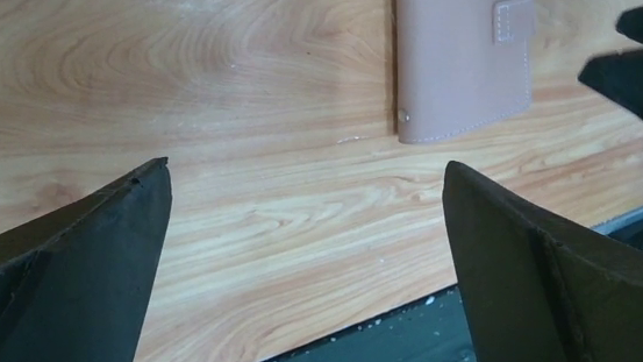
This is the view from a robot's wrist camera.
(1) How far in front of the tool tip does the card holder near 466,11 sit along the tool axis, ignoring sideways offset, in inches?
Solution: 4.6 inches
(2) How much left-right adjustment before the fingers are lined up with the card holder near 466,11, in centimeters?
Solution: Right: 8.0 centimeters
